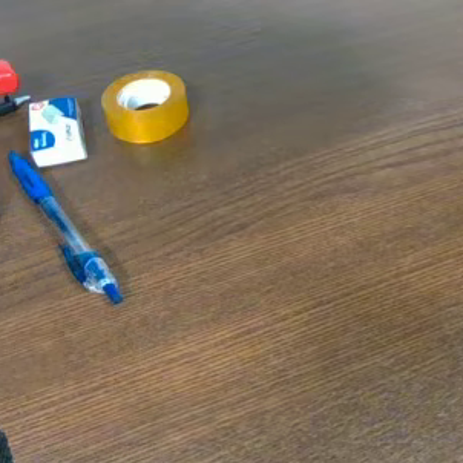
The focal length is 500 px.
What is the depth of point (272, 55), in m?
0.380
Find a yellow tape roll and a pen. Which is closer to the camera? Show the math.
Yellow tape roll: at (143, 100), depth ~ 32.9 cm
Pen: at (88, 267), depth ~ 25.3 cm
Compare the depths: 25.3 < 32.9
Answer: pen
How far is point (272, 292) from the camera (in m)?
0.251
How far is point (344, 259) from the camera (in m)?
0.262
